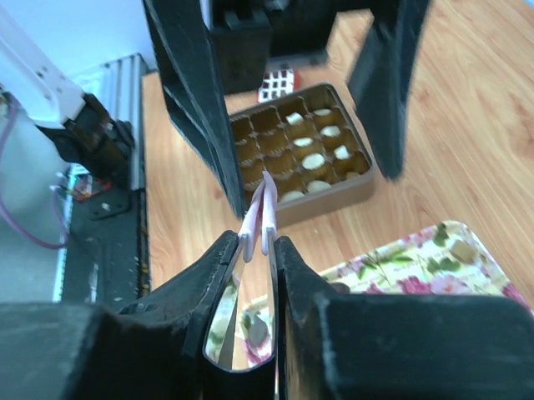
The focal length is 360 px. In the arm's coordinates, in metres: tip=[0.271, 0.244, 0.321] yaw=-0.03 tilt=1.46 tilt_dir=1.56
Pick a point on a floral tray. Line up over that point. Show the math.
Floral tray: at (413, 267)
Spot straight below the gripper: (256, 241)
Offset right in the picture: about 0.123 m
Offset up in the picture: about 0.097 m (measured parallel to the ground, though from here the point appears below the landing spot)
Picture right, in the arm's axes = (cos(yaw), sin(yaw)) = (cos(-0.03), sin(-0.03)) = (1.000, -0.030)
Picture up, in the arm's axes = (-sin(yaw), cos(yaw)) = (0.030, 1.000)
Move = offset right * picture right + offset up * picture up = 0.123 * (1.000, -0.030) + 0.097 * (0.030, 1.000) = (0.126, 0.093) m
New position = tip + move = (0.271, 0.244) + (0.126, 0.093) = (0.397, 0.337) m
Length of the move = sqrt(0.126^2 + 0.093^2) = 0.157 m
Lined up before moving (within 0.02 m)? 0.157 >= 0.02, so no
